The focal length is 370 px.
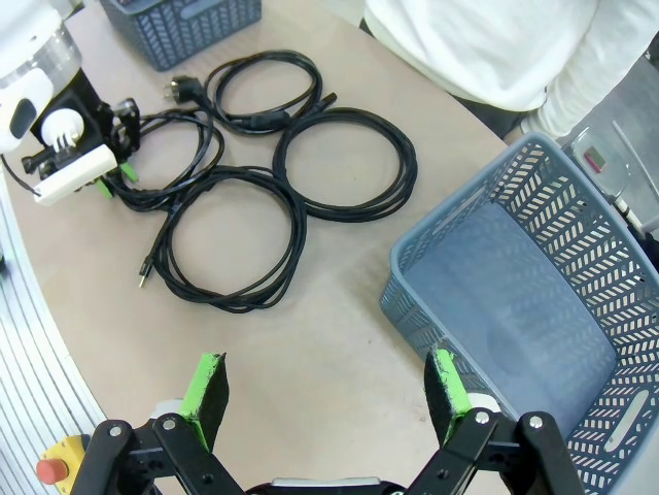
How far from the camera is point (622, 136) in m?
1.62

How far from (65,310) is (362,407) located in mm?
359

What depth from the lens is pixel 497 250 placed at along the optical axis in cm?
40.4

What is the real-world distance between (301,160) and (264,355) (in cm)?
22.9

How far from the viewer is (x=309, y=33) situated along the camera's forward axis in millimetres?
516

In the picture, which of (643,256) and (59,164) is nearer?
(59,164)

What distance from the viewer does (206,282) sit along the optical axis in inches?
15.07

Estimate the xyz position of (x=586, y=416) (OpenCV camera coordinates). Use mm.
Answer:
(302, 187, 335)

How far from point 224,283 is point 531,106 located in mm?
495

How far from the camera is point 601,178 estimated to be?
103.0 cm

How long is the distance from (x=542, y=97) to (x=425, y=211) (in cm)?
28.4

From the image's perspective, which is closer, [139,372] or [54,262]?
[139,372]

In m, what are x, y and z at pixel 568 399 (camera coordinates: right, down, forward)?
(0.278, 0.165, 0.348)

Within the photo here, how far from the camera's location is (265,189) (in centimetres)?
42.0

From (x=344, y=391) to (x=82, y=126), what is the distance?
348 millimetres

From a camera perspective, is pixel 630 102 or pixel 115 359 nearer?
pixel 115 359

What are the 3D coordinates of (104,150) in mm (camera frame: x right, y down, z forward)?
(-176, -84, 246)

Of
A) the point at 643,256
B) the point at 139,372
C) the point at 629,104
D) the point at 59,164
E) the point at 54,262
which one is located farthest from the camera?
the point at 629,104

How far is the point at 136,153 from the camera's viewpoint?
1.418 feet

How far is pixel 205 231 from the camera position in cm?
40.1

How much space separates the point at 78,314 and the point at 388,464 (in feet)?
1.25

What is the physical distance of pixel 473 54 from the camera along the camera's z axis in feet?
1.43

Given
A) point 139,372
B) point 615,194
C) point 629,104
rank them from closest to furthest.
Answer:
1. point 139,372
2. point 615,194
3. point 629,104
